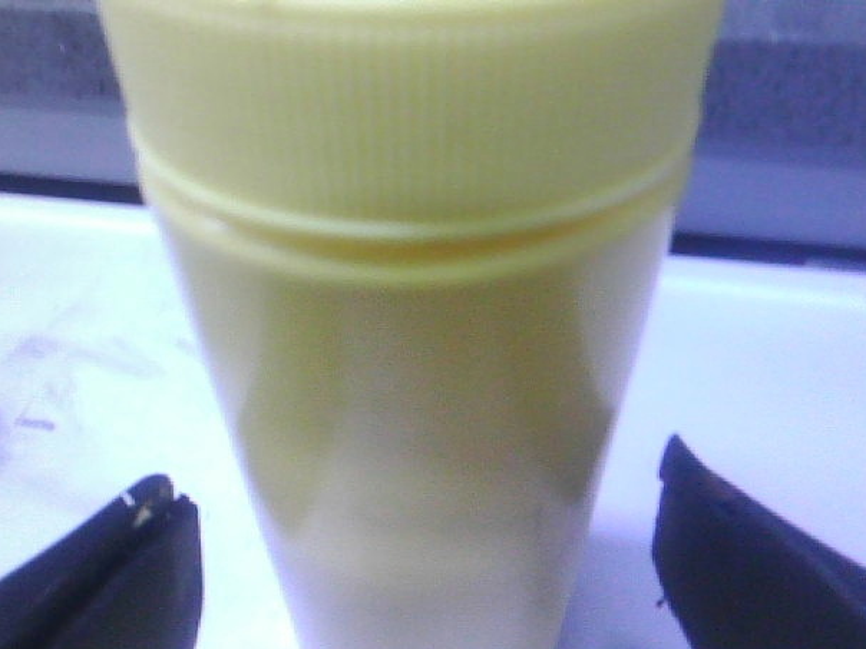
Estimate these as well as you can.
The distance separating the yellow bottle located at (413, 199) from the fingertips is 6 cm.
